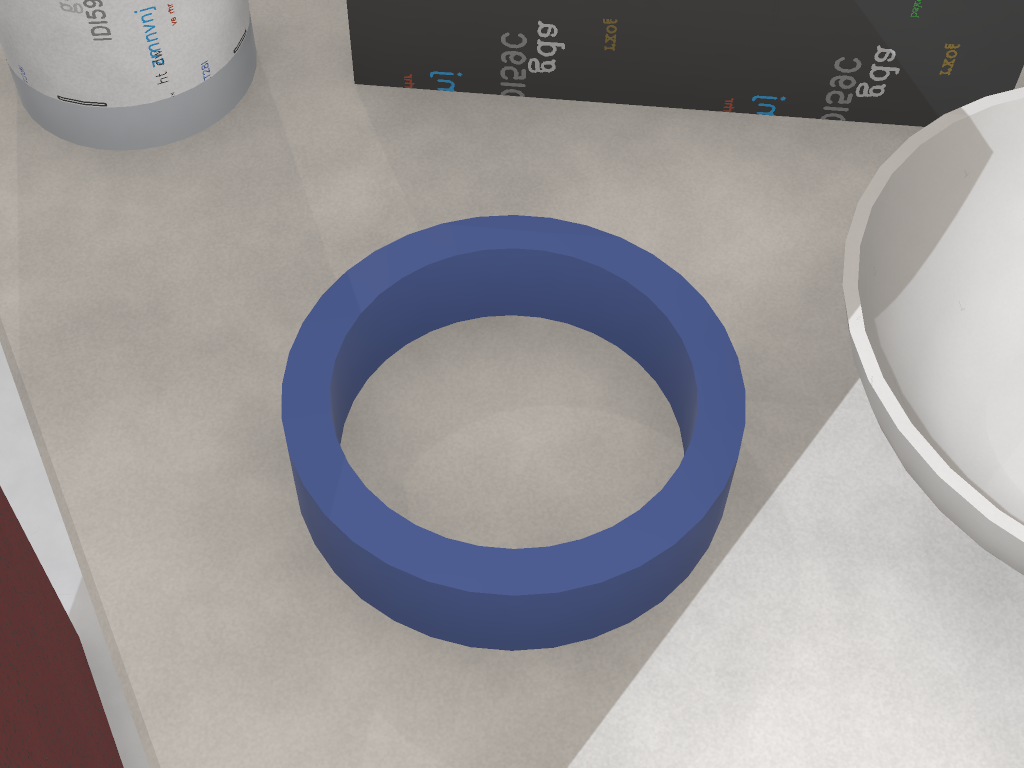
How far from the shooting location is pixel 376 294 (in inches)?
12.22

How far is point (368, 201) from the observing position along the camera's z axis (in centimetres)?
35.9

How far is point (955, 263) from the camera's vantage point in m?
0.328

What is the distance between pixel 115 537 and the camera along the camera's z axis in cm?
30.2

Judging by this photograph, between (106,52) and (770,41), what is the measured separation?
0.162 m

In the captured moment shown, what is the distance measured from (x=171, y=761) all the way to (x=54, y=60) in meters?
0.172

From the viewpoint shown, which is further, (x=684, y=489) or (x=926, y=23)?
(x=926, y=23)

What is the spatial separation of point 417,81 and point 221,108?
0.052 m

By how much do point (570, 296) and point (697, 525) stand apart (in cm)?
7.2

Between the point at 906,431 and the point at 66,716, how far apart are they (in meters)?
0.762

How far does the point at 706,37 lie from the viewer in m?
0.359

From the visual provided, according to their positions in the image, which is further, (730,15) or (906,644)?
(730,15)

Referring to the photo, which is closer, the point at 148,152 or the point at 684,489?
the point at 684,489

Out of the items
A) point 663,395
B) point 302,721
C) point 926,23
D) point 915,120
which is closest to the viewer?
point 302,721

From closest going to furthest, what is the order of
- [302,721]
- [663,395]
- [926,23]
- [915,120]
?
[302,721] < [663,395] < [926,23] < [915,120]

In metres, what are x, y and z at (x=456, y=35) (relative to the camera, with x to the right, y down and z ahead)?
(-0.014, -0.089, 0.366)

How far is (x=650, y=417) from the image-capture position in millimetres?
322

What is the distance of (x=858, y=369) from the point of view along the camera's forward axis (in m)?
0.282

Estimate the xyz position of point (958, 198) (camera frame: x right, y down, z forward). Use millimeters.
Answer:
(101, -42, 324)

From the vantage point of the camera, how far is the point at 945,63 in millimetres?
359

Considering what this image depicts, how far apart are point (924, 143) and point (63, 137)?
213mm

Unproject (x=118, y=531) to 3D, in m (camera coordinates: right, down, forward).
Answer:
(-0.083, 0.031, 0.303)

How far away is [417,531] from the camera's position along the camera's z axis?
0.276 meters
